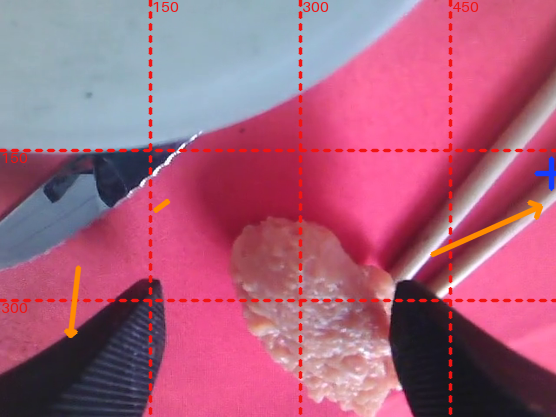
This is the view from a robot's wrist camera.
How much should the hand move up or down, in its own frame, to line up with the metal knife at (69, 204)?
1.2 inches up.

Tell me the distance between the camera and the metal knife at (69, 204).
That's 4.6 inches.

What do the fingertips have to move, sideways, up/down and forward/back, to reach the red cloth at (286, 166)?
Estimate: 0.1 inches right, 1.5 inches up and 0.7 inches forward.

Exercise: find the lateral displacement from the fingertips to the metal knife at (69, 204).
It's 2.3 inches left.

